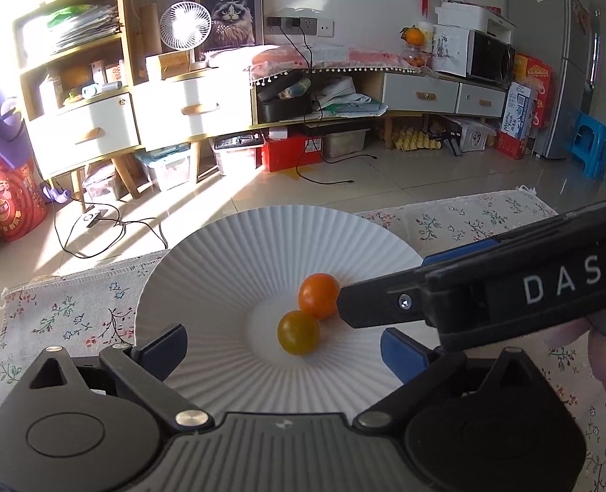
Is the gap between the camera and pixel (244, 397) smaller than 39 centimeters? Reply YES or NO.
YES.
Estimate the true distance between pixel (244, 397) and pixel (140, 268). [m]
0.165 meters.
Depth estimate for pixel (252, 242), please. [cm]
25.7 centimeters.
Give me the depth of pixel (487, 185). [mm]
1183 millimeters.
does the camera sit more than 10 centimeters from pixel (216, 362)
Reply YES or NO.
YES.
